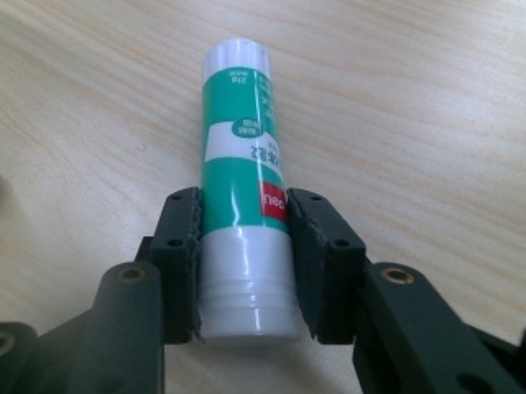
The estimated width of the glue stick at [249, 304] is 2 cm.
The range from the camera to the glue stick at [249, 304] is 8 cm.
